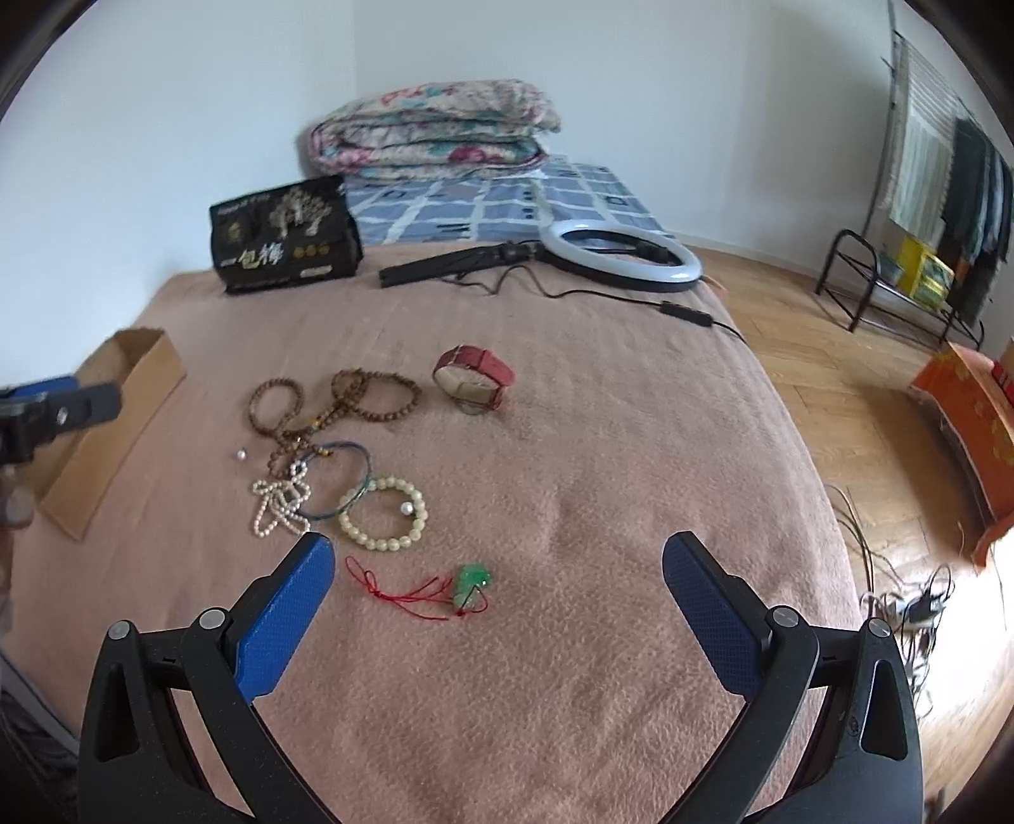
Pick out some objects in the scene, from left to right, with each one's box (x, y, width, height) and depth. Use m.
1. black gift box: [210, 175, 153, 119], 0.449 m
2. brown wooden bead bracelet: [248, 368, 173, 110], 0.331 m
3. white pearl necklace: [252, 461, 59, 77], 0.252 m
4. folded floral quilt: [309, 80, 251, 100], 0.872 m
5. white pearl necklace: [338, 477, 90, 74], 0.251 m
6. red watch: [433, 345, 83, 65], 0.349 m
7. green jade pendant: [453, 564, 39, 48], 0.220 m
8. white ring light: [539, 220, 164, 72], 0.450 m

